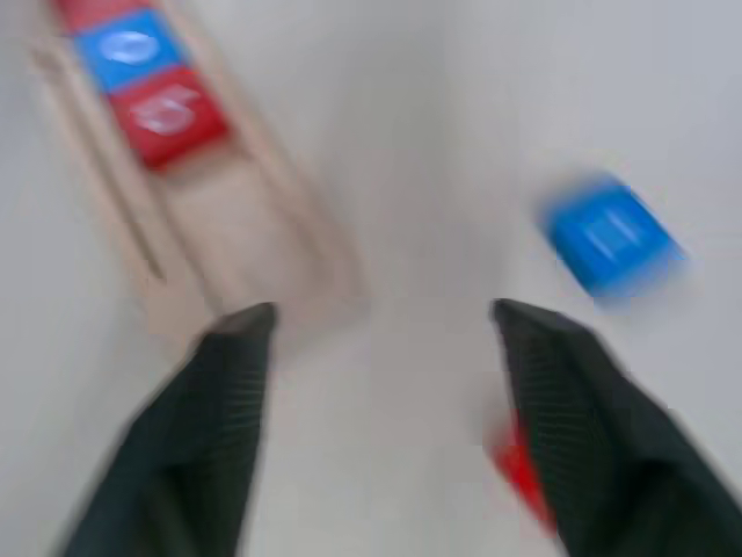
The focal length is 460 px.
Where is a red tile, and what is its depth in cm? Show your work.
Position in the image: (168, 116)
Edge pixels: (127, 135), (209, 95)
Apparent size = √((209 - 127)² + (135 - 95)²) = 91 px
Physical size ≈ 2.9 cm
Depth = focal length × physical size / apparent size = 460 × 2.9 / 91 = 14.7 cm
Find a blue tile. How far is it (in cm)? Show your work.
Position in the image: (130, 49)
Edge pixels: (87, 65), (171, 33)
Apparent size = √((171 - 87)² + (65 - 33)²) = 90 px
Physical size ≈ 3.0 cm
Depth = focal length × physical size / apparent size = 460 × 3.0 / 90 = 15.3 cm
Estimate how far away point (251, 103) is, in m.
0.164
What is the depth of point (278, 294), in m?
0.144
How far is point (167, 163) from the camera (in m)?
0.149
